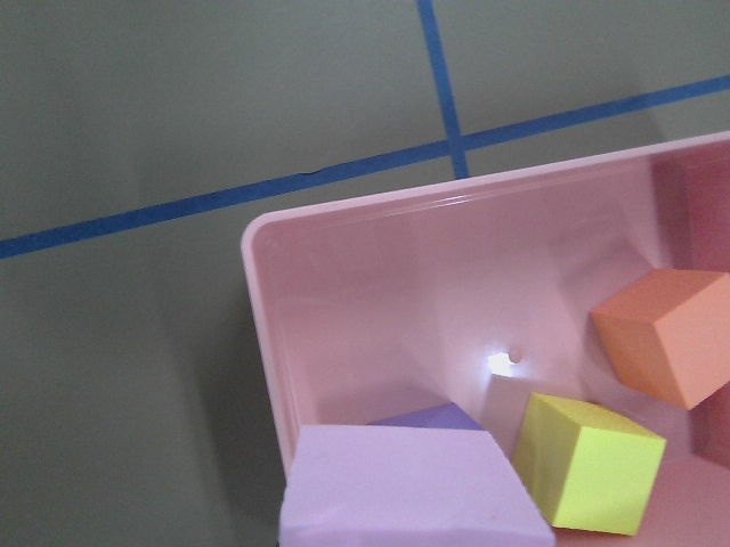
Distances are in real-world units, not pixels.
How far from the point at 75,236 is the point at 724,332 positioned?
390 mm

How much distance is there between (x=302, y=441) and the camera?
0.138 metres

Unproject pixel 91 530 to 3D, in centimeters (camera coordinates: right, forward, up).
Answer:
(-16.5, 31.8, -15.4)

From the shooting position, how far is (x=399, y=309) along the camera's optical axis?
1.128ft

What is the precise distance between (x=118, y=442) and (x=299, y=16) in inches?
10.95

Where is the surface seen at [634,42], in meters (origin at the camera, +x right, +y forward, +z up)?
(0.185, 0.363, 0.161)

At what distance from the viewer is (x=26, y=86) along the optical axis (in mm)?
292

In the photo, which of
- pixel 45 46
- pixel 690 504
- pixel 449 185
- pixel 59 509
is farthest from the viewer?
pixel 690 504

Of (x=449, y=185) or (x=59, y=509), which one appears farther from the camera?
(x=59, y=509)

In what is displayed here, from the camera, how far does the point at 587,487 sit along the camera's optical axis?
0.313m

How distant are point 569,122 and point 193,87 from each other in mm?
244

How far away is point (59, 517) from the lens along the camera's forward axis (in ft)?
1.029

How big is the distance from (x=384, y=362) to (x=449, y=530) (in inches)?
9.32

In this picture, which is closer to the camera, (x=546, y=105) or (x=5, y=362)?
(x=5, y=362)

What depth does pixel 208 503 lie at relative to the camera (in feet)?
1.081

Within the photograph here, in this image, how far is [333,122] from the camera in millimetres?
328

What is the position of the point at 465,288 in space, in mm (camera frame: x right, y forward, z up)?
(67, 352, -9)

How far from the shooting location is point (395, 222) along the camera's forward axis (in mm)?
338

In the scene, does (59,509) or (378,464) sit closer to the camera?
(378,464)

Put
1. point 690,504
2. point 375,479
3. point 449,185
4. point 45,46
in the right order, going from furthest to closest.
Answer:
point 690,504
point 45,46
point 449,185
point 375,479

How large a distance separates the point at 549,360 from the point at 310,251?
18.2 centimetres

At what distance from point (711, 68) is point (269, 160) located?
1.049 ft

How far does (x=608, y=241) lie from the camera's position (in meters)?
0.370
